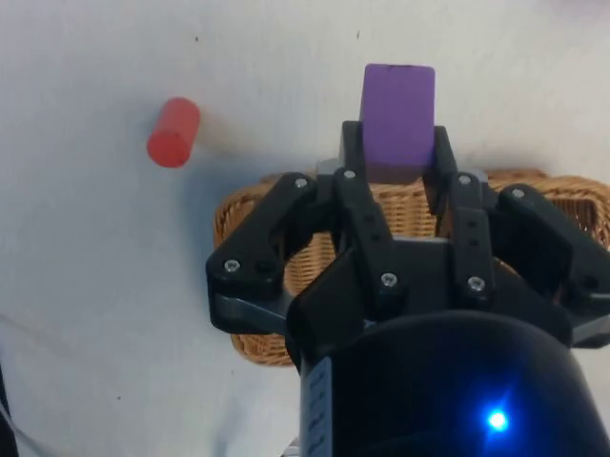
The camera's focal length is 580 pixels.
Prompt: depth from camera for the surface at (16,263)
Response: 20.7 in

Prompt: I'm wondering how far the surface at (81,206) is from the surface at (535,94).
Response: 14.6 in

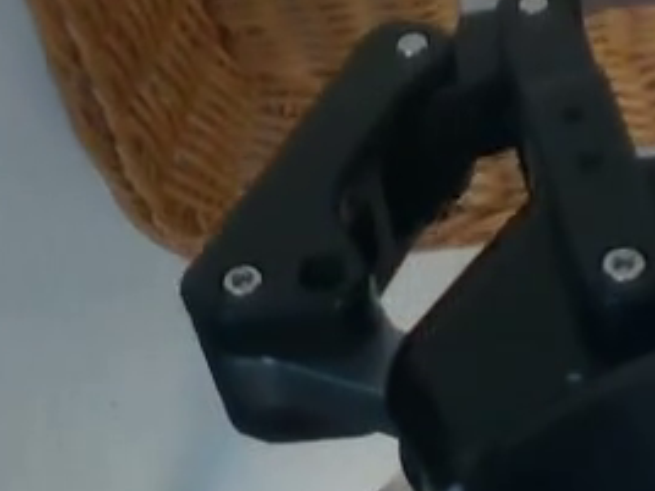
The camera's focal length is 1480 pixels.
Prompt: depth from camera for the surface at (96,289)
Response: 21.8 in

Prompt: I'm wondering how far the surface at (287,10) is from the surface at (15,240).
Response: 6.0 in

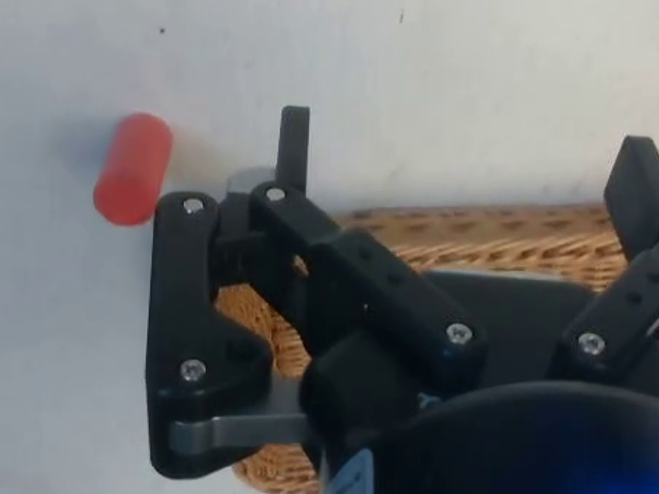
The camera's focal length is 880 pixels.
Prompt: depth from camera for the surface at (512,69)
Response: 17.0 in

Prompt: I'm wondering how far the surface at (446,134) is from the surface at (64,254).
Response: 8.8 in

